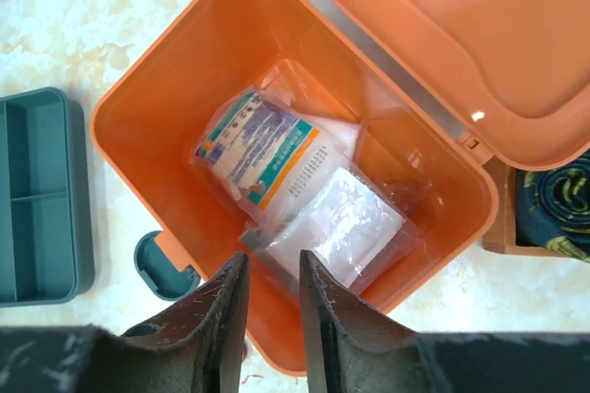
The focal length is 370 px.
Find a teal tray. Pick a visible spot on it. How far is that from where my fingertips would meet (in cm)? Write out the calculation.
Where the fingertips would meet: at (273, 259), depth ≈ 14.9 cm
Teal tray: at (16, 135), depth ≈ 39.0 cm
Ahead = object depth - fingertip depth = 39.0 - 14.9 = 24.1 cm
Right of the fingertips ≈ -28.0 cm
Down from the fingertips ≈ -9.8 cm
Total distance = sqrt(ahead^2 + right^2 + down^2) = sqrt(24.1^2 + (-28.0)^2 + (-9.8)^2) = 38.2 cm
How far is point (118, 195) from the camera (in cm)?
37.6
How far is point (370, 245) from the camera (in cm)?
28.2
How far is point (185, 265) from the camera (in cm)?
22.1
